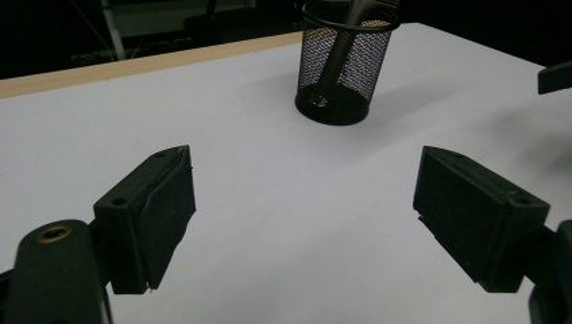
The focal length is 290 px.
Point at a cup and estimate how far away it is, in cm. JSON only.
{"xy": [347, 69], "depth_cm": 26.5}
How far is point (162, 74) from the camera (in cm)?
36.1
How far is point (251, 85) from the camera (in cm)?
35.6
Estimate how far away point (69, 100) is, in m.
0.304
